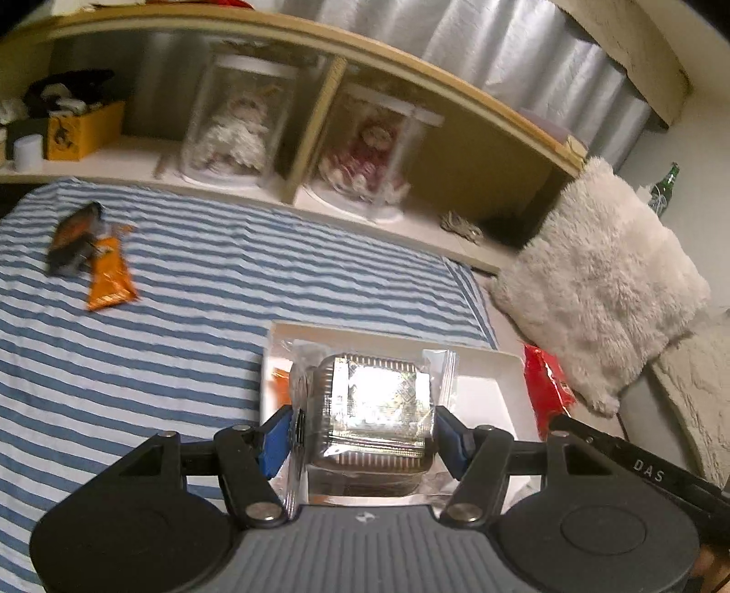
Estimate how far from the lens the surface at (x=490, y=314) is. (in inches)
23.4 in
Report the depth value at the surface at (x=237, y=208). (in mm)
468 mm
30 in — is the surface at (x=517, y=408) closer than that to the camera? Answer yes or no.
yes
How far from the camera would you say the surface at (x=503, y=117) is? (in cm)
43.5 cm
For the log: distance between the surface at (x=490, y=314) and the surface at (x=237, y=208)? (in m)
0.468 m
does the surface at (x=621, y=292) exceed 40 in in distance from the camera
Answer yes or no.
no
